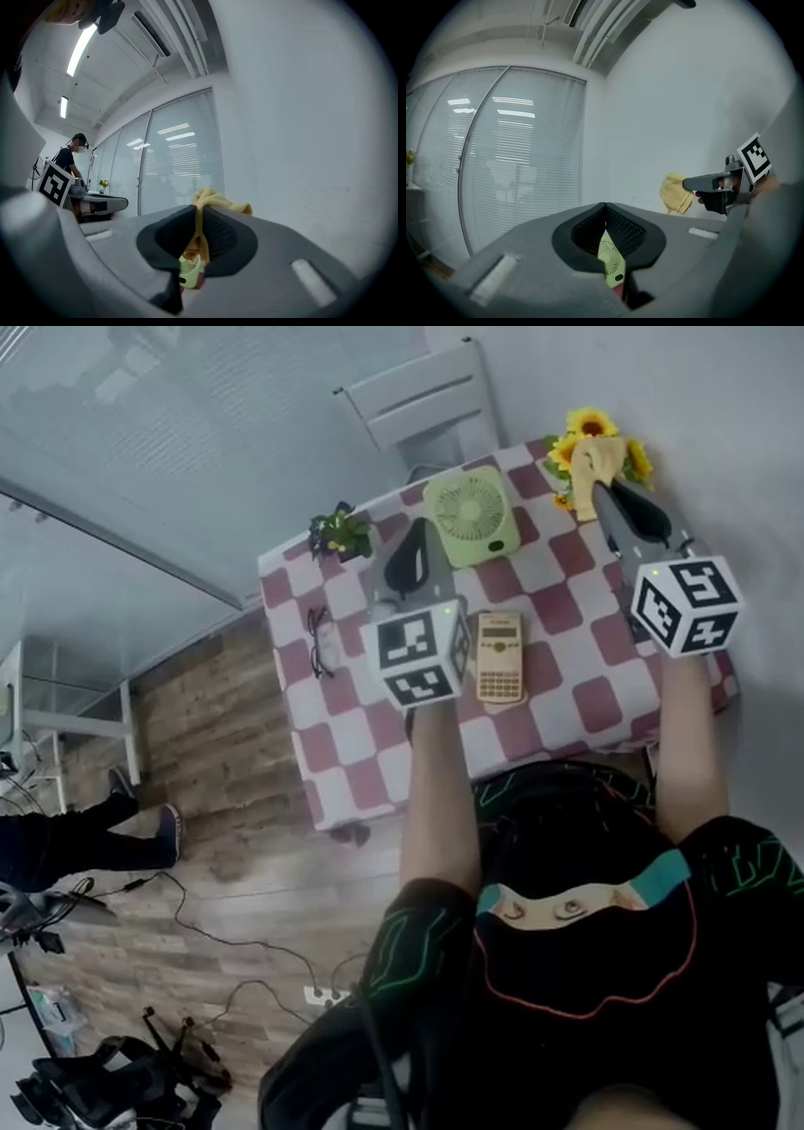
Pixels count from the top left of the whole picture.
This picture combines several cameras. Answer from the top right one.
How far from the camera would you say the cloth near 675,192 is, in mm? About 177 millimetres.
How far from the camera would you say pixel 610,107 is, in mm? About 986 millimetres.
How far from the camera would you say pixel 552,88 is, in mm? About 816 millimetres.
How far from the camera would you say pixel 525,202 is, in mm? About 517 millimetres.
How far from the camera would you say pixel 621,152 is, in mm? About 763 millimetres.
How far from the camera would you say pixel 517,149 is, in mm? About 567 millimetres.
